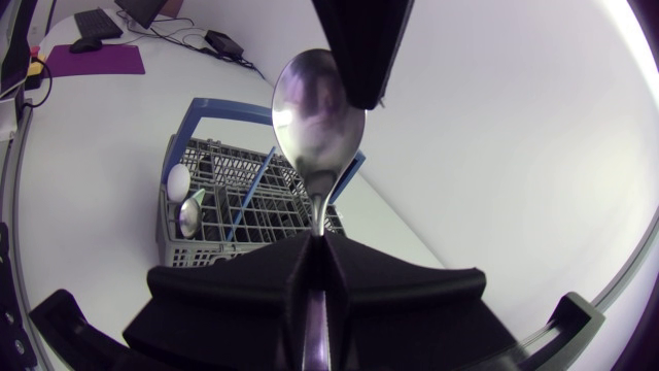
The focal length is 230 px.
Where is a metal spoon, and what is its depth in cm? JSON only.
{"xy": [317, 113], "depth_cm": 10.8}
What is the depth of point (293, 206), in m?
0.28
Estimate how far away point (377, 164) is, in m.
0.77
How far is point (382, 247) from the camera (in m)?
0.55
